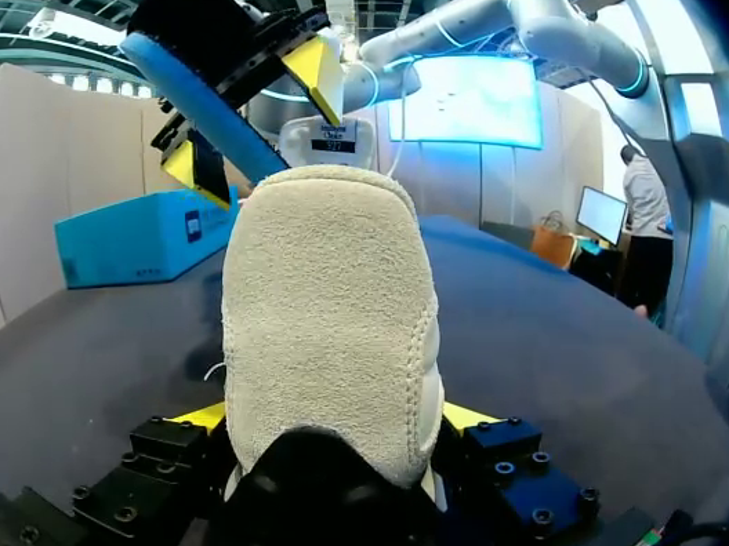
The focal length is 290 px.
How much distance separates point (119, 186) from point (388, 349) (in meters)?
2.552

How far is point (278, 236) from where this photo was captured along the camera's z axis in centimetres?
6.7

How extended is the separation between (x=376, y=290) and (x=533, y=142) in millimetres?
2031

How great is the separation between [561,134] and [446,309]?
2.623m

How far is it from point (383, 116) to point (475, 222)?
1.106 metres

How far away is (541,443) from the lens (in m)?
0.117

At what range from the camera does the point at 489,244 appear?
0.583 m

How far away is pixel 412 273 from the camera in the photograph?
70mm

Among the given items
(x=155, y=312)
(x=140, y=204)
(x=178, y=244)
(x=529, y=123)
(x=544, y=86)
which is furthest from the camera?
(x=544, y=86)

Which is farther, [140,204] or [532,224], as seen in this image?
[532,224]

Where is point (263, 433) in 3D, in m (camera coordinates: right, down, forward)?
(-0.024, 0.039, 0.060)

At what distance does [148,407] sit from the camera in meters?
0.135

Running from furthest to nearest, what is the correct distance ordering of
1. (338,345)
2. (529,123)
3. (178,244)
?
1. (529,123)
2. (178,244)
3. (338,345)

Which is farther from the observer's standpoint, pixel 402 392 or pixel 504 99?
pixel 504 99

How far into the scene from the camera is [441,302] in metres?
0.301

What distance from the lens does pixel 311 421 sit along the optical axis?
0.060m

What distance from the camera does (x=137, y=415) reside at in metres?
0.126

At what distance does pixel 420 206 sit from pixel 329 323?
225.6 centimetres

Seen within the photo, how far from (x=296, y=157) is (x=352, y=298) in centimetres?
16.3

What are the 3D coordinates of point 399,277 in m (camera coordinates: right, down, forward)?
(0.008, 0.001, 0.068)

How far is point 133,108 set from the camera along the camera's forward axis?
4.939 ft

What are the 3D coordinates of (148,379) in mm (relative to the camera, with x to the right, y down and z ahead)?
(-159, 78, 162)

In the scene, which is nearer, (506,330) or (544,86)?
(506,330)
